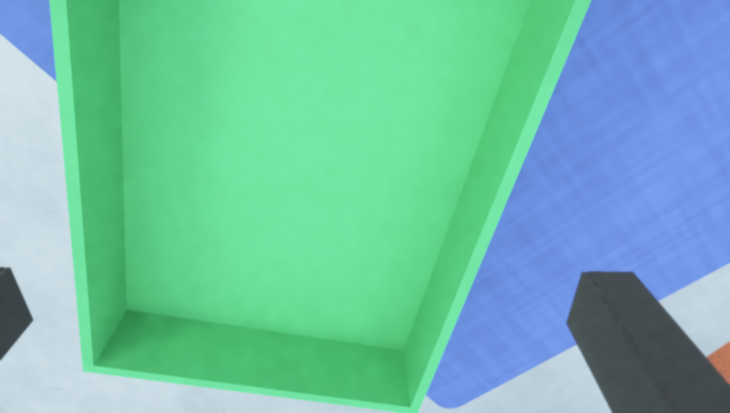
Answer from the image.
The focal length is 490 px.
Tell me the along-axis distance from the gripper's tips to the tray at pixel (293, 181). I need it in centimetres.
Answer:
Around 13.6 cm forward.
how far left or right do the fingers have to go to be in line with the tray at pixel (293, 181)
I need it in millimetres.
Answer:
About 21 mm left, I think.
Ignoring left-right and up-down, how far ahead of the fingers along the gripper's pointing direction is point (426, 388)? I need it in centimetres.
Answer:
9.6 cm more.
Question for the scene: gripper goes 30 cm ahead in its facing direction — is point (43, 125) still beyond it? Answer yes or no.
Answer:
no
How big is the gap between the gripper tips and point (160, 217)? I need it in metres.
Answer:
roughly 0.174 m
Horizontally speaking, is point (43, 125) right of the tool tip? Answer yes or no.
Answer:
no
